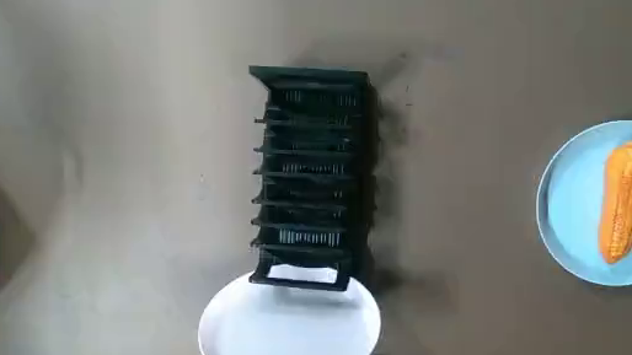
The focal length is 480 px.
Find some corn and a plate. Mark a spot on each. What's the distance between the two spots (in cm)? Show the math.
Corn: at (627, 168), depth ≈ 49.6 cm
Plate: at (569, 193), depth ≈ 54.3 cm
Gap across the image ≈ 4.7 cm
Depth gap = 54.3 − 49.6 = 4.7 cm
Distance = √(gap across the image² + depth gap²) = √(4.7² + 4.7²) = 6.6 cm
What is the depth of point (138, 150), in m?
0.576
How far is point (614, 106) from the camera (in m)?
0.530
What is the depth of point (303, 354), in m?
0.485
